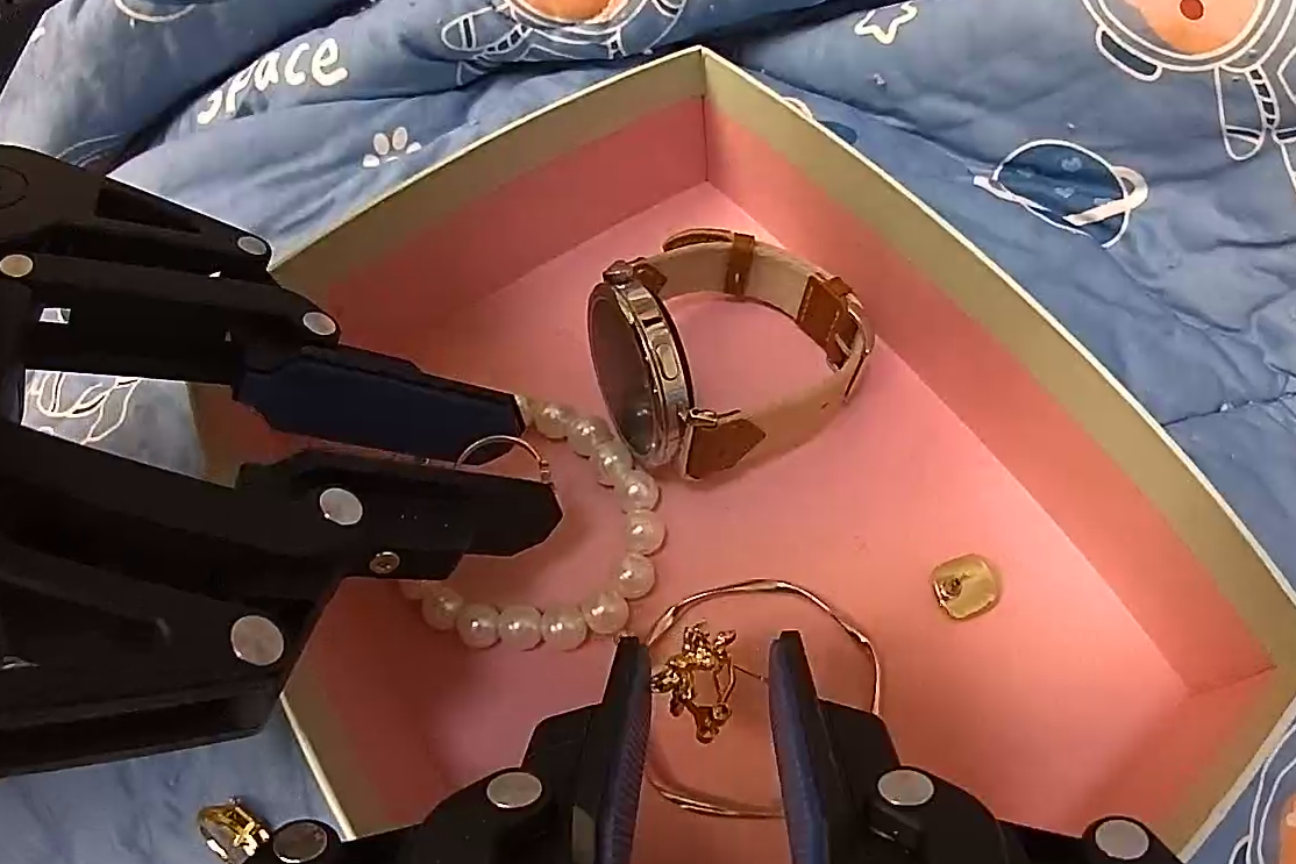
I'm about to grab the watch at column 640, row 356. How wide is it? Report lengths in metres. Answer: It measures about 0.062 metres.
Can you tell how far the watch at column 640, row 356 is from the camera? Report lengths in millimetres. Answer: The depth is 134 millimetres.
